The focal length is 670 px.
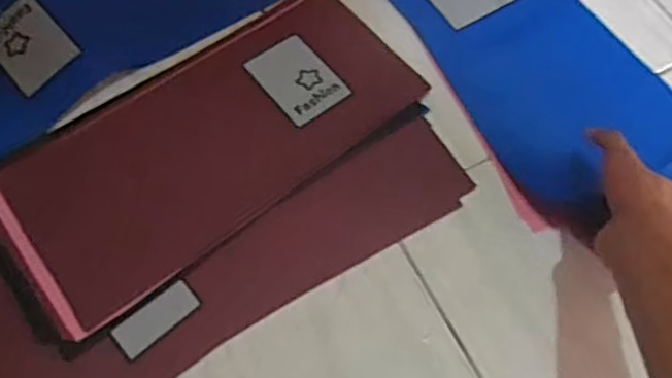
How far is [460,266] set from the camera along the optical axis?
0.60m

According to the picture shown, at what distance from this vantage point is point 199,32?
69.1 centimetres

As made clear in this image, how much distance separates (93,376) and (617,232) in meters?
0.41

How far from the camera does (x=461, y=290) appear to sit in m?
0.59

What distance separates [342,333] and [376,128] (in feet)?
0.64

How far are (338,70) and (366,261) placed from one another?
7.67 inches

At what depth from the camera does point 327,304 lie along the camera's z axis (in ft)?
1.89

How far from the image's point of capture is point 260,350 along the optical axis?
56.2cm

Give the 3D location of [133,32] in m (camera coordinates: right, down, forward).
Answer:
(-0.200, -0.158, 0.680)

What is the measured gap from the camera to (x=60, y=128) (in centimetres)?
64.6

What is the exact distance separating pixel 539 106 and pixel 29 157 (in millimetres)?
480

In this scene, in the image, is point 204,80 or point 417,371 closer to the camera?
point 417,371

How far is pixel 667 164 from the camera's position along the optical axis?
630mm

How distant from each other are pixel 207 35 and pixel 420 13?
0.733 feet

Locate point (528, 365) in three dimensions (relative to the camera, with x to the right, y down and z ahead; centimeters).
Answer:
(15.8, 14.2, 55.9)

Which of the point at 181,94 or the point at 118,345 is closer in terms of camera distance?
the point at 118,345

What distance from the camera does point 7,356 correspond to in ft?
1.86

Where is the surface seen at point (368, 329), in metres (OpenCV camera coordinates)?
(0.029, 0.113, 0.571)

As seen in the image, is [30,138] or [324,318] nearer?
[324,318]

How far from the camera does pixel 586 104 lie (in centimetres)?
65.7

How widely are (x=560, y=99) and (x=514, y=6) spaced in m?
0.12
